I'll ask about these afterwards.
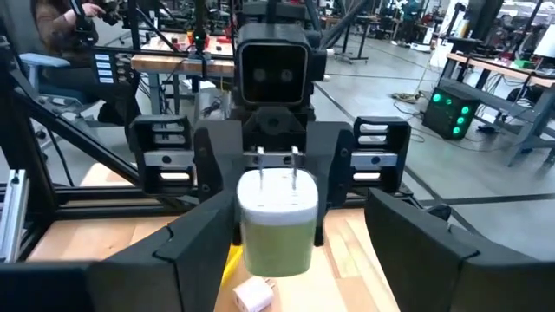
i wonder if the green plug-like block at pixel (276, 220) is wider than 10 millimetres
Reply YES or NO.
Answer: YES
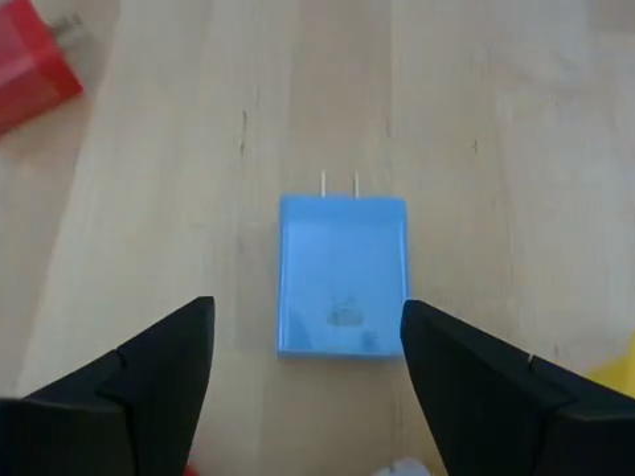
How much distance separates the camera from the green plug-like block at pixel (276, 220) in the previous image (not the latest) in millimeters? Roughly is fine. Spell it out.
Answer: ninety-seven millimetres
